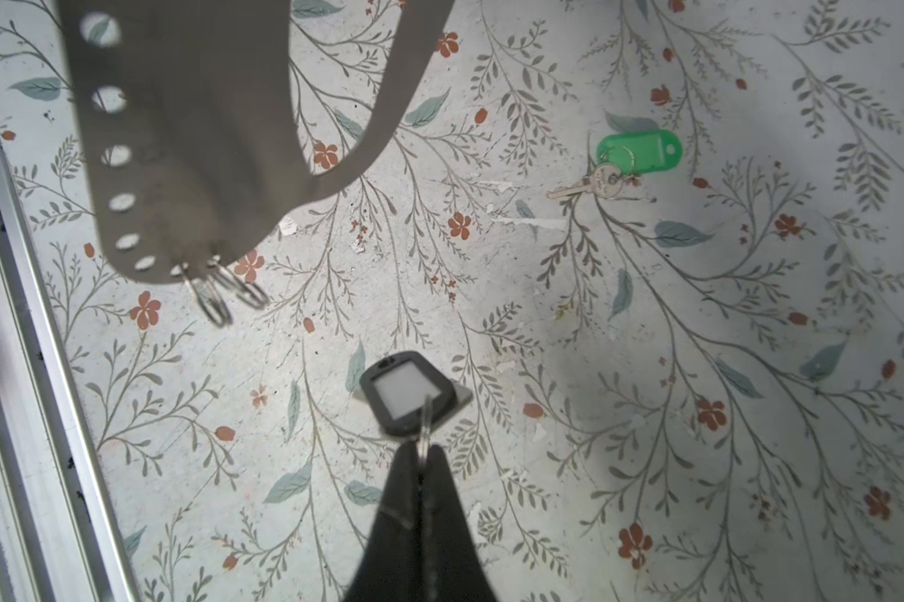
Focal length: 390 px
Input: From the camera, how far is the small silver metal key at <603, 181>? Report lengths in inches. Number only.
Output: 8.8
Input: Compute the real length of the green-tagged key at <642, 152>. Report lengths in inches. Number only.
Output: 2.0
Input: Give the depth of the green-tagged key at <642, 152> relative to the camera. Report lengths in inches. Number only.
Output: 8.8
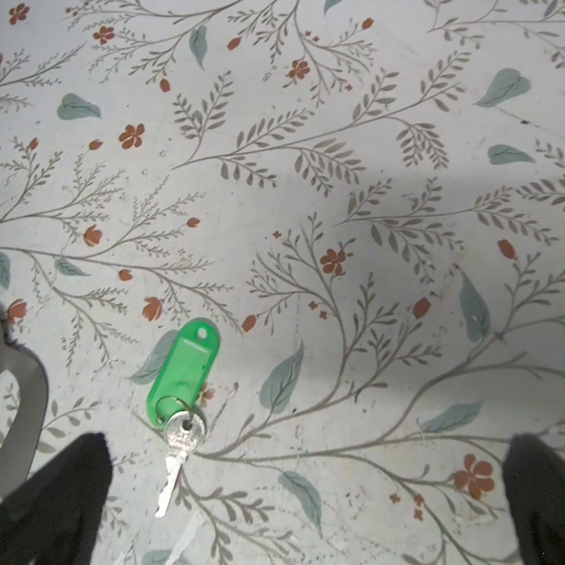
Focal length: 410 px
Input: From the camera, how far is the green plastic tag? Report lengths in inches. Number only.
Output: 8.0
